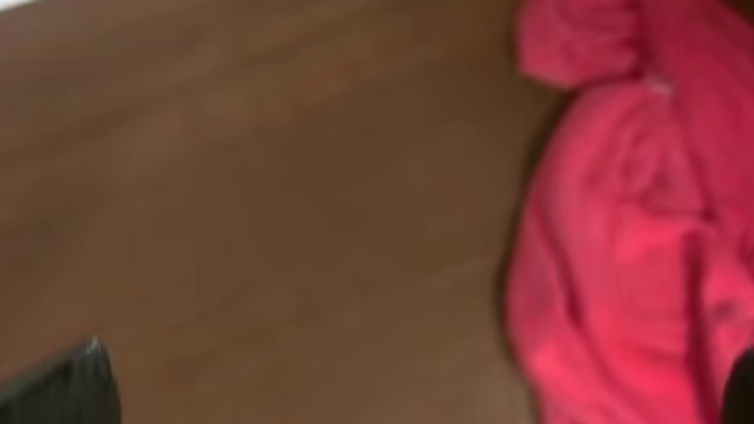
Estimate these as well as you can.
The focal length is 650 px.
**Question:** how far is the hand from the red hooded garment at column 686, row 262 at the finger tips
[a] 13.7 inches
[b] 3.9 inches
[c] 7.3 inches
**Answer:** a

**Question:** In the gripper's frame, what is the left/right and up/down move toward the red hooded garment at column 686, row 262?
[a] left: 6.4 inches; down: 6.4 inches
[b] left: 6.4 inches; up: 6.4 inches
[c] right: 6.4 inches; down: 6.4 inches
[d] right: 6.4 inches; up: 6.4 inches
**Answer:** c

